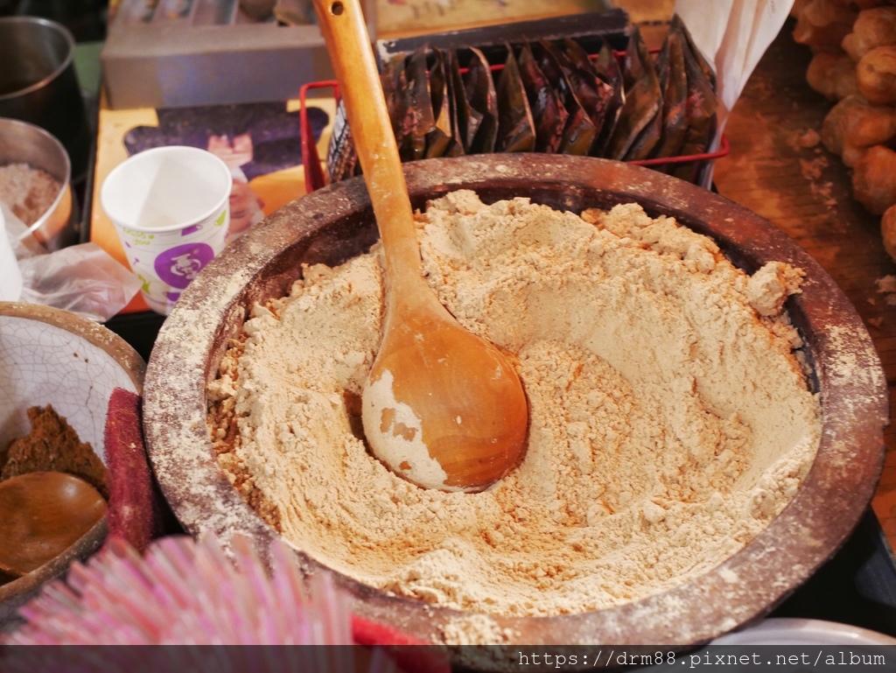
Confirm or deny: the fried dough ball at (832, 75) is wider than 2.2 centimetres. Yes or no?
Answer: Yes
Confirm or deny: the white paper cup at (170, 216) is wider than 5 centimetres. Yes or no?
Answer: Yes
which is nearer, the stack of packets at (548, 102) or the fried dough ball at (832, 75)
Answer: The stack of packets
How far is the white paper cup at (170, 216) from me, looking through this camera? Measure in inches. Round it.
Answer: 28 inches
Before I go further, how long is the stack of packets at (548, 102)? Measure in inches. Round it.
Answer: 8 inches
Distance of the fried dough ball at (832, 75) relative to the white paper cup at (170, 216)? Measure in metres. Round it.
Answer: 0.44 metres
